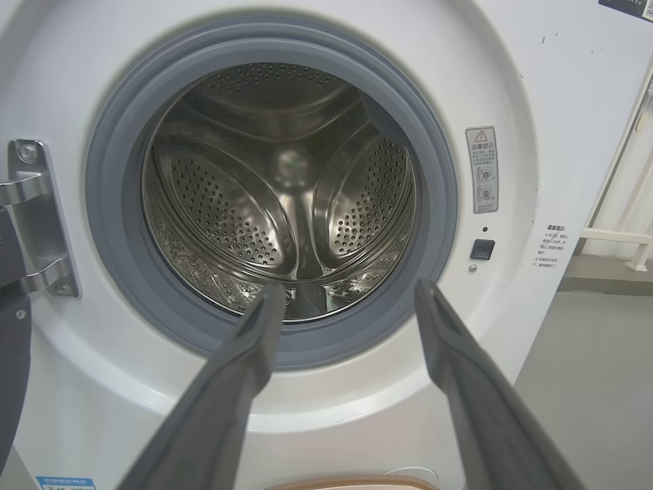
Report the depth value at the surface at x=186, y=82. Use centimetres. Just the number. 24.8
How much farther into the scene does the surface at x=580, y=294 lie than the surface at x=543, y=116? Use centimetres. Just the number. 98.8
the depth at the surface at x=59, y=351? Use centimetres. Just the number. 32.2
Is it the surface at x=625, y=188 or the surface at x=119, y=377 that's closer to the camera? surface at x=119, y=377
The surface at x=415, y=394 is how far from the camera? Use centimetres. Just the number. 38.6
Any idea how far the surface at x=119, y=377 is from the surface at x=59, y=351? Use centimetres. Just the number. 6.1
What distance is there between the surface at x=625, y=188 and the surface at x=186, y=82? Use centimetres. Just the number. 174.6
